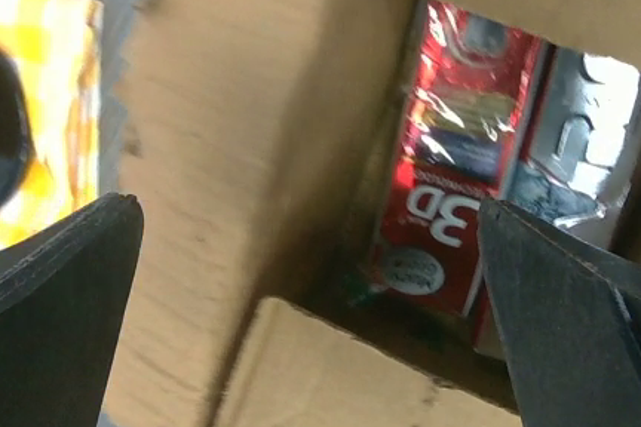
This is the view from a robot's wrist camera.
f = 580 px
Prompt: Is there more horizontal room between the red foil pack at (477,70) and the right edge of the photo than between it and the left edge?
Response: no

Prompt: If the red foil pack were removed, would the number of items to the right of the gripper, from the camera's view, go down?
Response: yes

